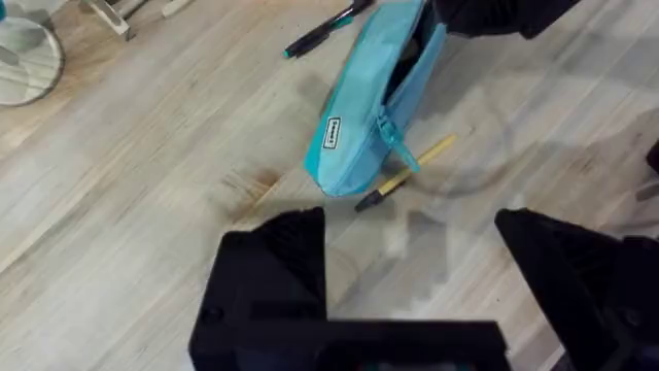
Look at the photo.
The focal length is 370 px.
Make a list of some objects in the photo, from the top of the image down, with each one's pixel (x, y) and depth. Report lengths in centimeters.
- light blue pencil case: [379, 90]; 33.5 cm
- yellow pen: [376, 197]; 41.4 cm

